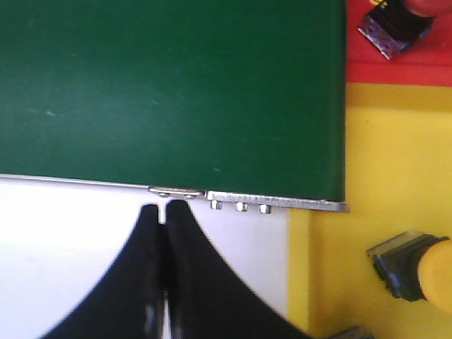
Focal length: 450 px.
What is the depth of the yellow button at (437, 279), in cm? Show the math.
Actual span ≈ 3.1 cm
Endpoints: (437, 243), (437, 307)
Apparent span = 307 - 243 = 64 px
Distance from the camera = focal length × actual span / apparent span = 450 × 3.1 / 64 = 21.8 cm
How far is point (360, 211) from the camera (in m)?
0.313
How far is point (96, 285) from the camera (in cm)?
7.7
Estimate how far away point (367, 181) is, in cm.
31.7
